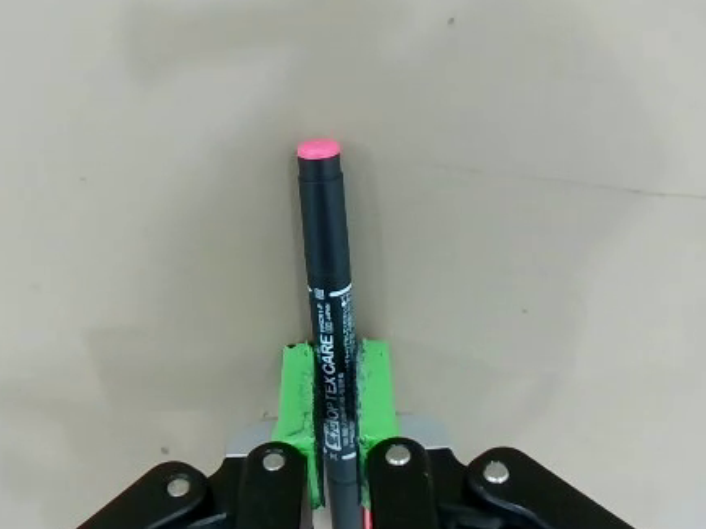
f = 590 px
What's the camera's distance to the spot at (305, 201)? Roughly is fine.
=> That's 5 in.
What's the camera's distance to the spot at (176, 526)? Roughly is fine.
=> That's 4 in.
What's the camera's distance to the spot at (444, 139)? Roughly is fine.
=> That's 5 in.
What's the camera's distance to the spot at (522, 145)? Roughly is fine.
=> That's 5 in.
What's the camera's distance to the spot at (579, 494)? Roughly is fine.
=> That's 4 in.
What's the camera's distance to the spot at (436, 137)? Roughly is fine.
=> That's 5 in.
